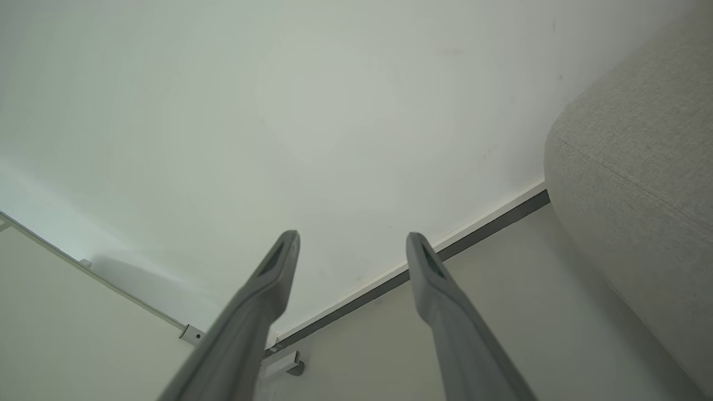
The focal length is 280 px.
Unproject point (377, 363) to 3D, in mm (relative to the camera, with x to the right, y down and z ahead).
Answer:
(59, 380, 725)

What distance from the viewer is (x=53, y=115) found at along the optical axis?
0.604m

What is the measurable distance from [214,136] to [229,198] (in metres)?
0.165

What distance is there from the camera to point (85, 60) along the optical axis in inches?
21.13

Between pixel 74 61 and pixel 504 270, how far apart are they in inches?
41.25

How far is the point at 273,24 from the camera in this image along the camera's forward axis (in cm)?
49.7

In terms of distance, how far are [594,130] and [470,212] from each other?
43.0 centimetres

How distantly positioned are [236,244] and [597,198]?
2.663 ft

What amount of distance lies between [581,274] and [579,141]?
1.128 feet

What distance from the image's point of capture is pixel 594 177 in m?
0.275

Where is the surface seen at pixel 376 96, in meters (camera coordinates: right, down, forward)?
(0.043, -0.257, 0.559)

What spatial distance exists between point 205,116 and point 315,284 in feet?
1.850

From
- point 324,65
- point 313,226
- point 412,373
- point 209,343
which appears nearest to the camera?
point 209,343

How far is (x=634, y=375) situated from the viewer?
37.2 cm

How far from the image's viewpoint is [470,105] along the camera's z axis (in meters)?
0.559

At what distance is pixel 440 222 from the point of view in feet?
2.386

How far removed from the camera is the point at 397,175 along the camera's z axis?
657 mm

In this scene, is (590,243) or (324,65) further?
(324,65)

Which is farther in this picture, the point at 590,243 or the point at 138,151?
the point at 138,151

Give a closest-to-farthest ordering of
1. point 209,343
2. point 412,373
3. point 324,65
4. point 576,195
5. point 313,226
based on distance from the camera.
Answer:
point 209,343 → point 576,195 → point 324,65 → point 412,373 → point 313,226

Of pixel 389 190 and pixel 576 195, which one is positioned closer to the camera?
pixel 576 195

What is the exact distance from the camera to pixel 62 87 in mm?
567

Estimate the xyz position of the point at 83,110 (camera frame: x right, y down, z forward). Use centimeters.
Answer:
(-62.0, -25.3, 59.8)
